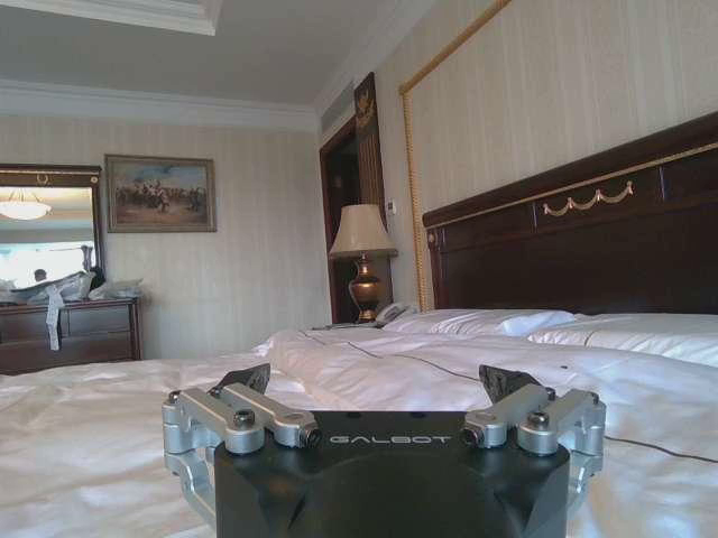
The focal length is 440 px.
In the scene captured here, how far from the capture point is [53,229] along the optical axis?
3.200 meters

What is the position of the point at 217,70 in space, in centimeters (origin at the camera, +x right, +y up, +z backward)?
(-101.3, 150.9, -325.1)

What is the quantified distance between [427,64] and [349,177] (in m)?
1.715

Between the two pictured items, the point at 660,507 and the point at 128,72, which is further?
the point at 128,72

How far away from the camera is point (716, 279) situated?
1.134 m

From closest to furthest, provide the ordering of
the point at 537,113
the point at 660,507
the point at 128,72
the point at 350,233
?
1. the point at 660,507
2. the point at 537,113
3. the point at 350,233
4. the point at 128,72

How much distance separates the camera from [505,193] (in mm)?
1814

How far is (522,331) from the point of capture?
1.414 meters

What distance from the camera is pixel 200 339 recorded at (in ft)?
11.771

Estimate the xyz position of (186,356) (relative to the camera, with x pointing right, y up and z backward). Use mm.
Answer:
(-1346, -688, -3545)

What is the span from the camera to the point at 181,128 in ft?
11.927

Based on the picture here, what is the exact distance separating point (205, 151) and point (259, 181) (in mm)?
501

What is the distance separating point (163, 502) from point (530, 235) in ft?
5.188

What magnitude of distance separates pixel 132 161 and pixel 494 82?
2.832 metres

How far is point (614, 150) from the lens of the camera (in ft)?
4.498

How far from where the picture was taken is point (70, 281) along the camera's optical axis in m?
2.868

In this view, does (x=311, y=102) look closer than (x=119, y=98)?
No

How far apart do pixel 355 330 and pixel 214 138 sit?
106.92 inches

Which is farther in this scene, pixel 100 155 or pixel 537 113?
pixel 100 155

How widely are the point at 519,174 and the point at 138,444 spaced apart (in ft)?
5.491

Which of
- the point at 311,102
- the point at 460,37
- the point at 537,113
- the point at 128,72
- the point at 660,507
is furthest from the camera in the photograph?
the point at 311,102

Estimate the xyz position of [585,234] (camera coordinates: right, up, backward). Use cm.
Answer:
(79.2, 12.8, -149.2)

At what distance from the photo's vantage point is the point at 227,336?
367.2 cm
